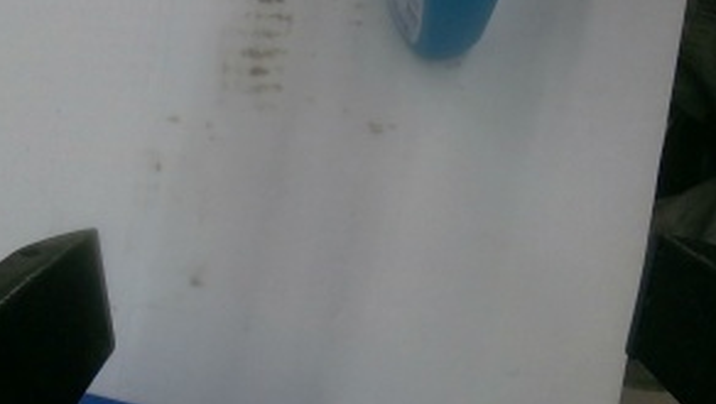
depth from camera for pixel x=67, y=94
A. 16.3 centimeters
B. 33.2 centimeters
B.
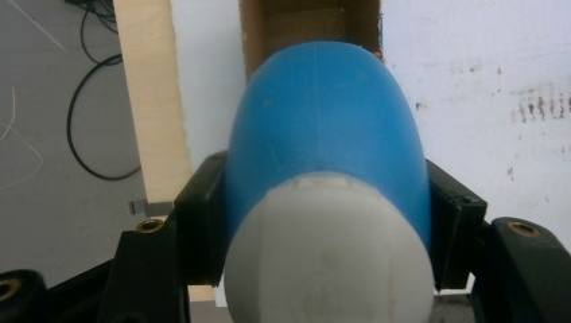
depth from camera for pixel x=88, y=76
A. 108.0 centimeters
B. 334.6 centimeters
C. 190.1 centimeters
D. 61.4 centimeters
A.
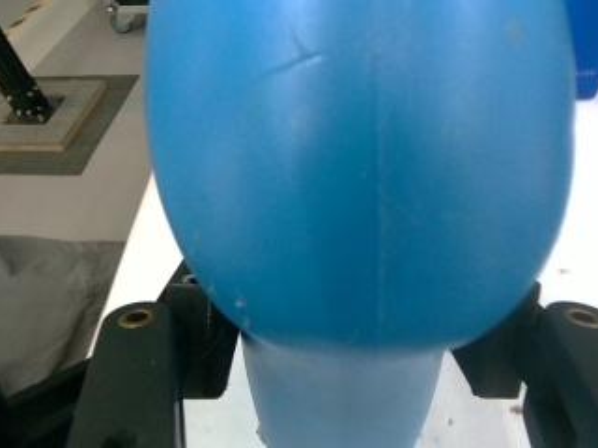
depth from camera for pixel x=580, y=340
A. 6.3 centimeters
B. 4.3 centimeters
A.
